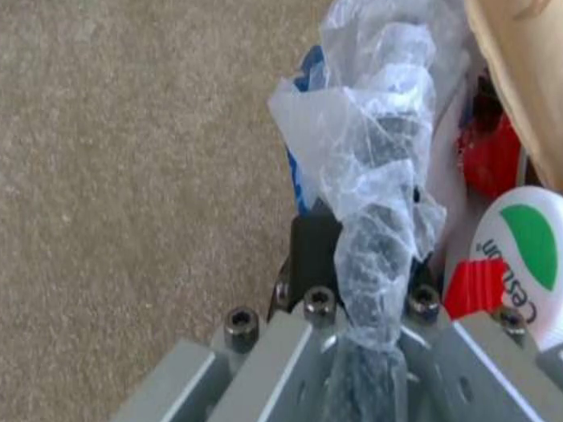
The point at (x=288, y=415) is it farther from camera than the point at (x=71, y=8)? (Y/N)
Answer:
N
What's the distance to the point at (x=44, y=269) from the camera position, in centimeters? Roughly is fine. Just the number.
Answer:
36
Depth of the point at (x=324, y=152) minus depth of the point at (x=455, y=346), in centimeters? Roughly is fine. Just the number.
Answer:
4
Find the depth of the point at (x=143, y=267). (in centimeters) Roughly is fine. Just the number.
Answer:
37
